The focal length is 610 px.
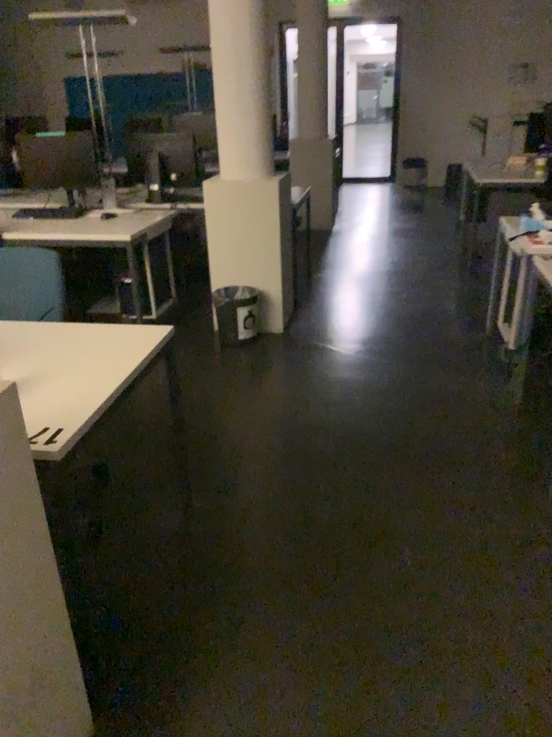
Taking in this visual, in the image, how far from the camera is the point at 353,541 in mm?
2141

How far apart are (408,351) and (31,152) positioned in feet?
9.27

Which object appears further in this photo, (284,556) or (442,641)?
(284,556)

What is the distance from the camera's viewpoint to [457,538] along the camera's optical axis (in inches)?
84.0

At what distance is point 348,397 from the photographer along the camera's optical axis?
10.3 ft

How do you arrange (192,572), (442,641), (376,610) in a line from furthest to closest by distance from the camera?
1. (192,572)
2. (376,610)
3. (442,641)

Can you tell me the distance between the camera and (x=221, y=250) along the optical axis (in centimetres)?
390

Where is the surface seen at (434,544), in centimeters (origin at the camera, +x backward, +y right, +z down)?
(-211, 55, 63)

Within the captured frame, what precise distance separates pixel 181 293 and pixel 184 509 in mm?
2698

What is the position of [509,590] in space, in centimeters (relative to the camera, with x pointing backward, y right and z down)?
(-190, 72, 71)

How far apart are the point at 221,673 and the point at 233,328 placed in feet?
8.01

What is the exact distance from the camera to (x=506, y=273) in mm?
3189

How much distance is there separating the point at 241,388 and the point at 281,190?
5.11 ft

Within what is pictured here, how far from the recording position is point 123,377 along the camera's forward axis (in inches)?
68.0

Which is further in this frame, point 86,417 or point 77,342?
point 77,342

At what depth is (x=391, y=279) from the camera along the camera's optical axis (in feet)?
16.4

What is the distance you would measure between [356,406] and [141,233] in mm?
1720

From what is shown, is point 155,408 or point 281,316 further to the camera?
point 281,316

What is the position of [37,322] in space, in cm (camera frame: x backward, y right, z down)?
(-221, -86, -14)

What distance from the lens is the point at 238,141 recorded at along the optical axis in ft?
12.0

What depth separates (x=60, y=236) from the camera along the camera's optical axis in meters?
3.56

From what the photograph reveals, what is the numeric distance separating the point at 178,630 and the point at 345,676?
50cm

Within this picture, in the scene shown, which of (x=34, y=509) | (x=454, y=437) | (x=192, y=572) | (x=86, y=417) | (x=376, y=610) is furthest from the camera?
(x=454, y=437)
